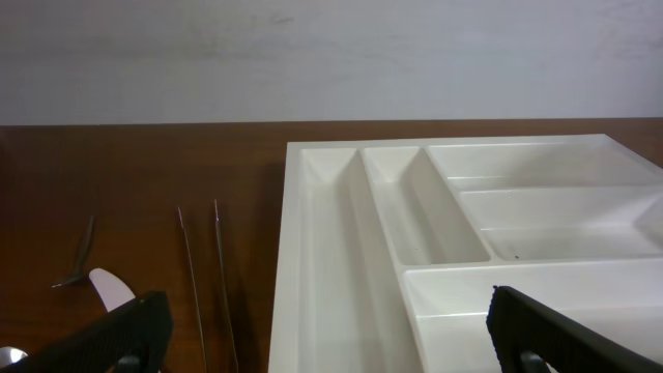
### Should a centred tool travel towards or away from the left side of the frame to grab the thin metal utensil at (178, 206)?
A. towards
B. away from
A.

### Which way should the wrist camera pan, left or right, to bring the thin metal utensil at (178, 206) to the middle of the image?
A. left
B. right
A.

